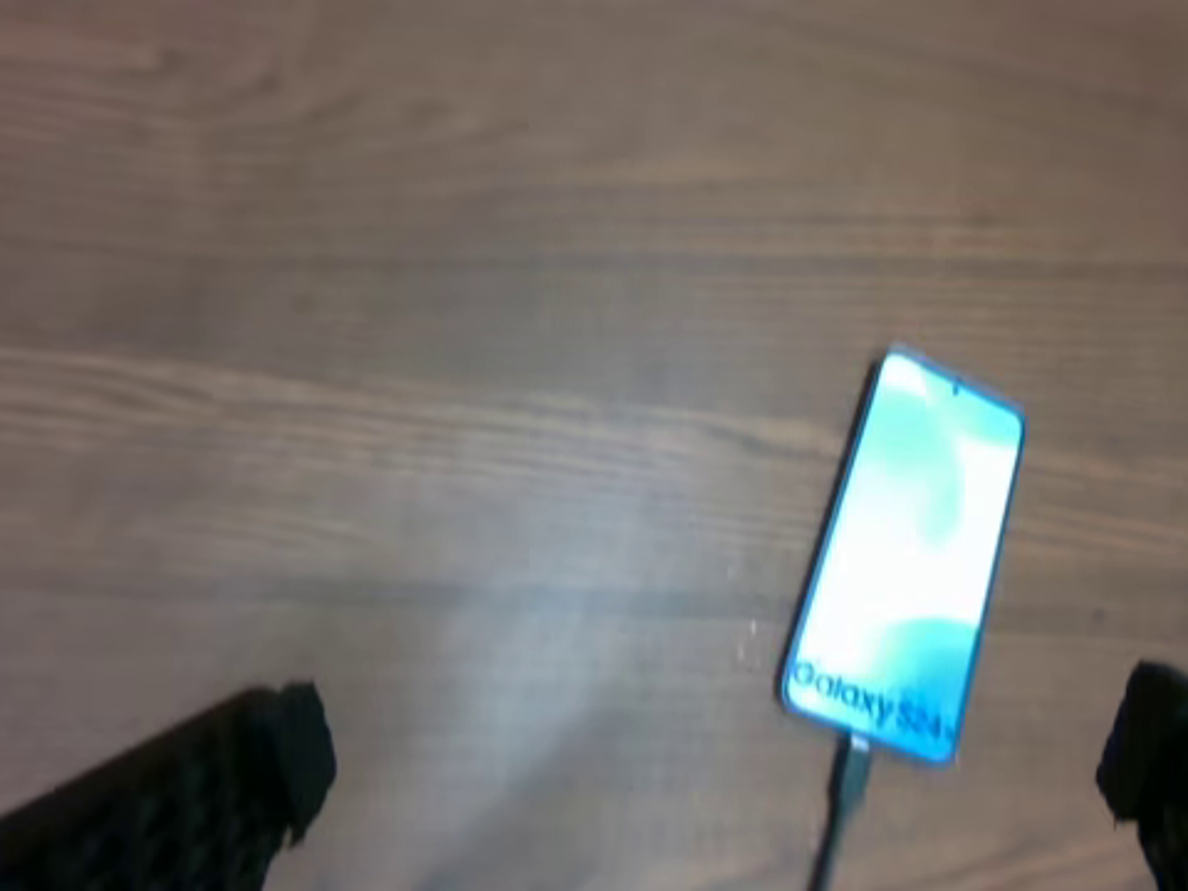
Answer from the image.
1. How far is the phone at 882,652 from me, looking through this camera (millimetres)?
309mm
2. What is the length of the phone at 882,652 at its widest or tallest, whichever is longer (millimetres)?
156mm
